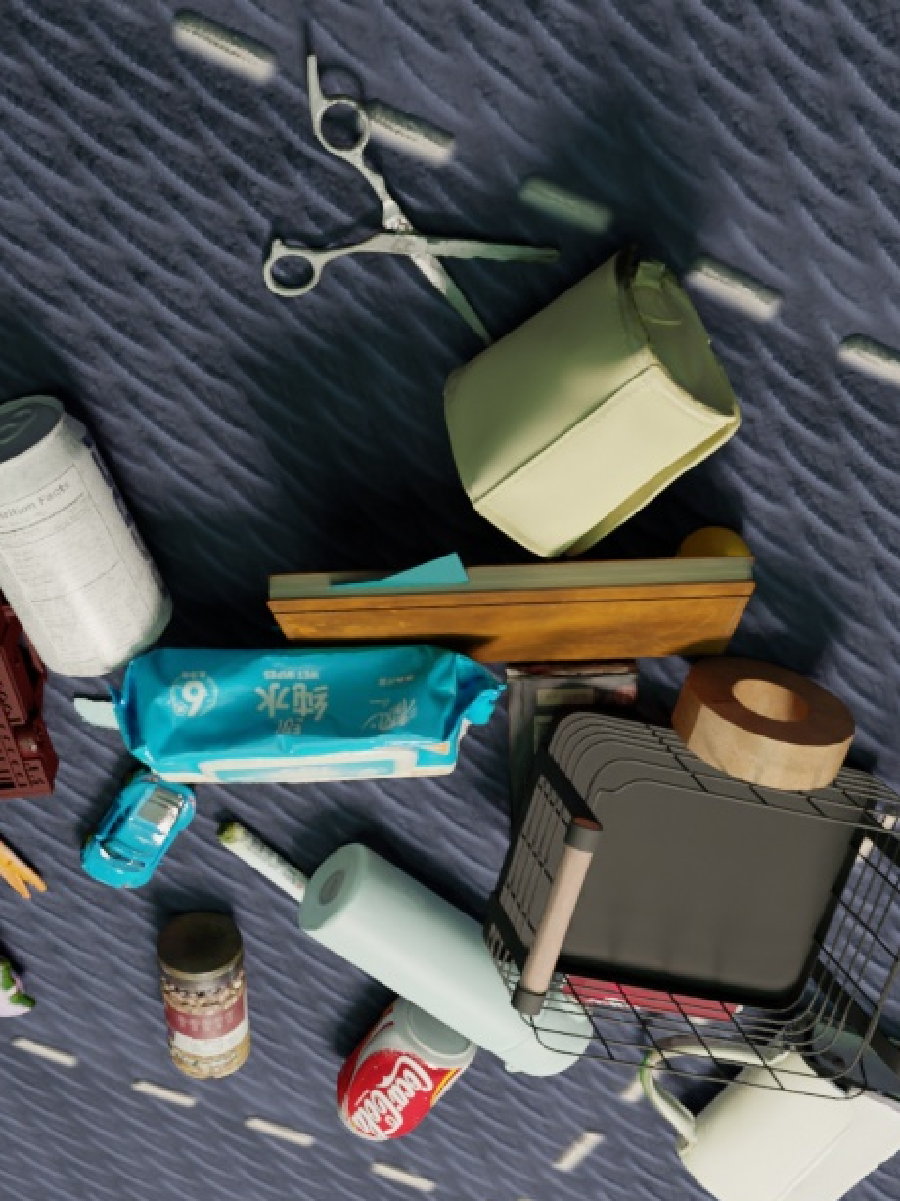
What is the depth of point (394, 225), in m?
0.838
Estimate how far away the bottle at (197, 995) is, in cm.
118.1
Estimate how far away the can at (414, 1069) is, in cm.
120.7
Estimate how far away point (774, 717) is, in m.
0.961
